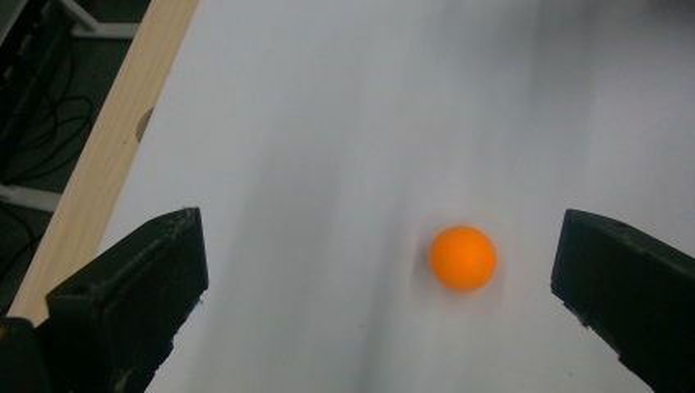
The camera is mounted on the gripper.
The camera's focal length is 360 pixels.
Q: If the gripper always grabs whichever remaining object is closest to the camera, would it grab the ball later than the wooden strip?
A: No
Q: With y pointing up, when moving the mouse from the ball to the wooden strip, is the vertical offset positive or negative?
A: Positive
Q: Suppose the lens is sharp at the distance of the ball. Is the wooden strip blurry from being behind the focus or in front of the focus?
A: Behind the focus
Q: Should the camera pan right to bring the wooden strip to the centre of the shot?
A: No
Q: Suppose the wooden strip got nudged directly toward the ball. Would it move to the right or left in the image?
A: Right
